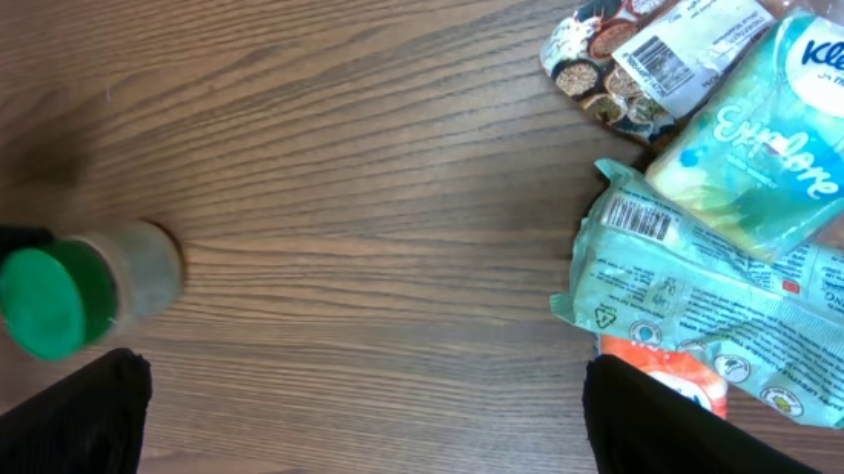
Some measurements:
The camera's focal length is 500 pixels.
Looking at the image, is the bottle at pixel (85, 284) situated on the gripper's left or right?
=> left
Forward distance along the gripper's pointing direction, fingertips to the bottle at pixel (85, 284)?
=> 14.6 centimeters
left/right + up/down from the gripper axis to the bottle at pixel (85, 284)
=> 15.5 centimeters to the left and 8.1 centimeters down
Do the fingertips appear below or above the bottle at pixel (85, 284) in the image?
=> below
